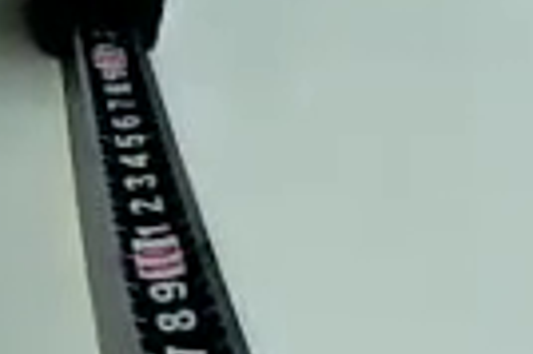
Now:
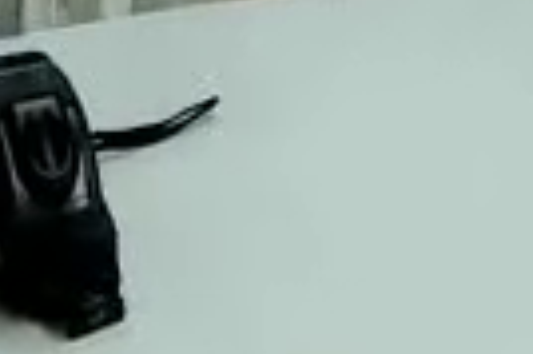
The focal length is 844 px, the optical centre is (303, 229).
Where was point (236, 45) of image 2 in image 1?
out of view
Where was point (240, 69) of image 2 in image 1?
out of view
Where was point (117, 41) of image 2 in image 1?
out of view
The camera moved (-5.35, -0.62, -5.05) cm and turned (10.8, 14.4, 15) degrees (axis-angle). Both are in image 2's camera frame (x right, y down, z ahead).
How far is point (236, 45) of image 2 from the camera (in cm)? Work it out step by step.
In image 1: out of view, so can't triangulate
Depth by eye ≈ 65.8 cm
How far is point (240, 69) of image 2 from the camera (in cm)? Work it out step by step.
In image 1: out of view, so can't triangulate
Depth by eye ≈ 59.6 cm
